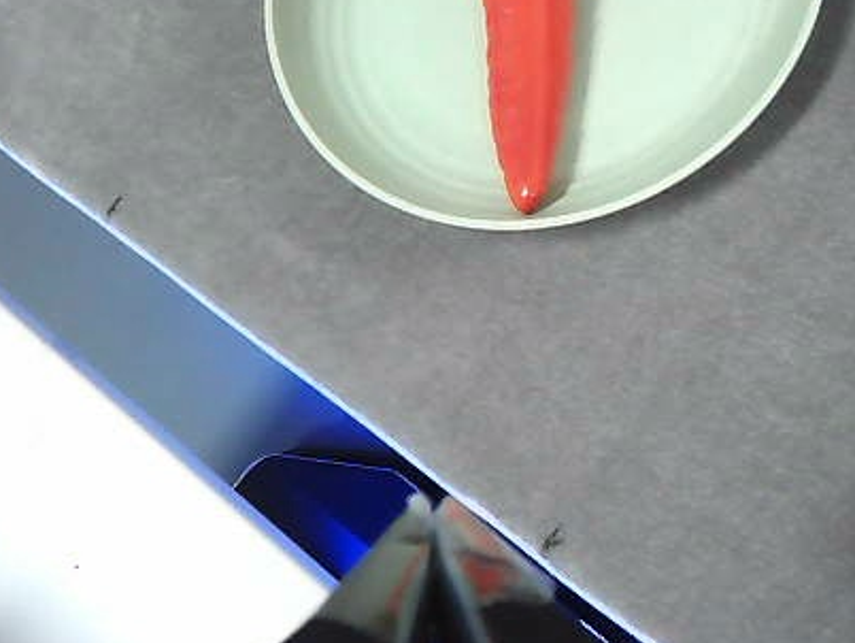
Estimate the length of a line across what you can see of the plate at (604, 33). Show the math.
Actual size ≈ 19.2 cm
Endpoints: (266, 33), (809, 33)
Size in pixels = 809 - 266 = 543 px
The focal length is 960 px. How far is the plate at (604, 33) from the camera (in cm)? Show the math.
Distance = focal length * actual size / size in pixels = 960 * 19.2 / 543 = 33.9 cm
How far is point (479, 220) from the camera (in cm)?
32.8
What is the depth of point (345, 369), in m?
0.35
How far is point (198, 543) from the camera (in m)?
0.34
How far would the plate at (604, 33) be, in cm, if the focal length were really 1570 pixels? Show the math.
Distance = focal length * actual size / size in pixels = 1570 * 19.2 / 543 = 55.5 cm
